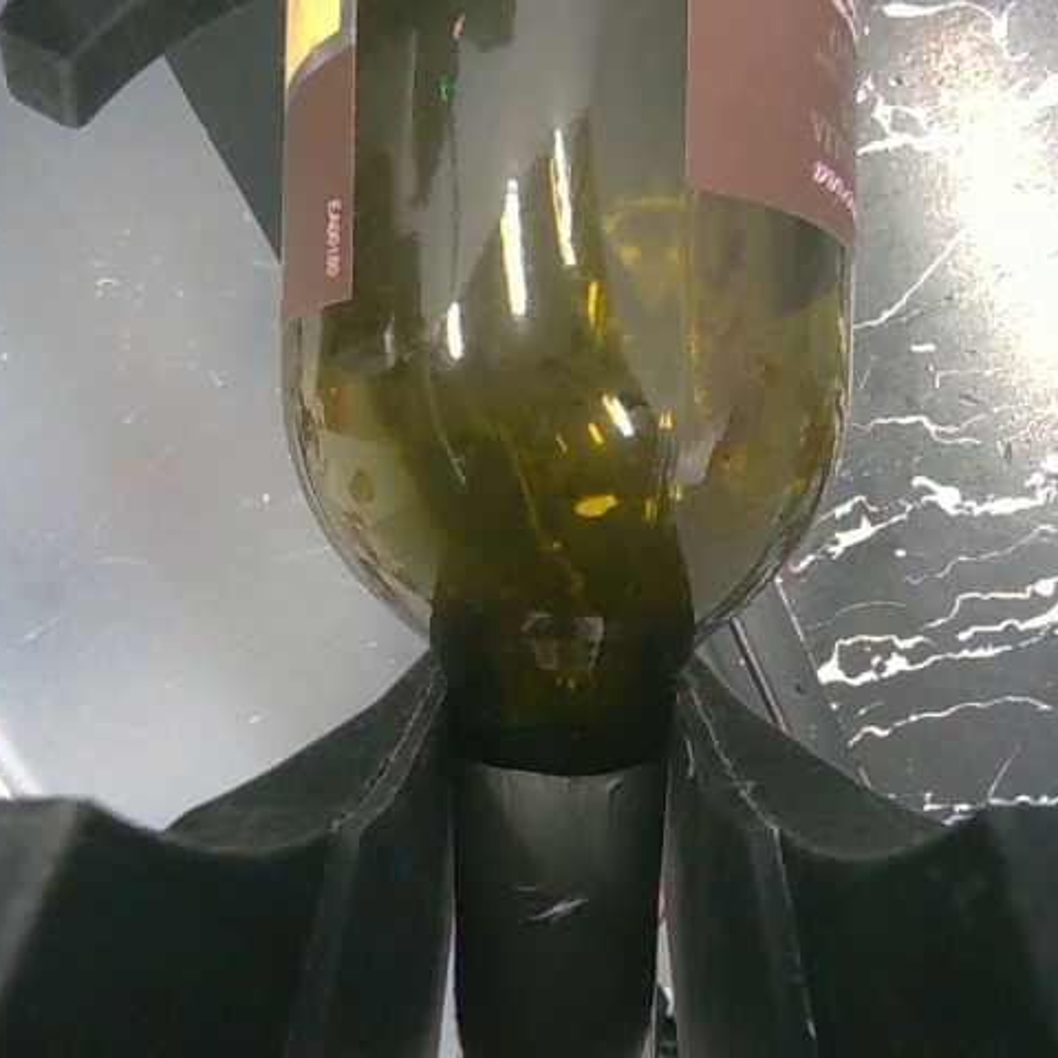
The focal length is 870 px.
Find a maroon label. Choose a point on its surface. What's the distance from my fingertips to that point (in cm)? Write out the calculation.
Where the fingertips would meet: pixel (563, 652), depth ≈ 14.9 cm
Maroon label: pixel (318, 155), depth ≈ 9.7 cm
Forward = object depth - fingertip depth = 9.7 - 14.9 = -5.2 cm
Right of the fingertips ≈ -2.7 cm
Down from the fingertips ≈ -6.3 cm
Distance = √(forward² + right² + down²) = √((-5.2)² + (-2.7)² + (-6.3)²) = 8.6 cm
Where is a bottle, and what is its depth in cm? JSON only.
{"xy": [567, 225], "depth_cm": 8.6}
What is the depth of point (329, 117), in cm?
9.5
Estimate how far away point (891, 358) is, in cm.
34.1
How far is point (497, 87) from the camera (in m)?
0.09
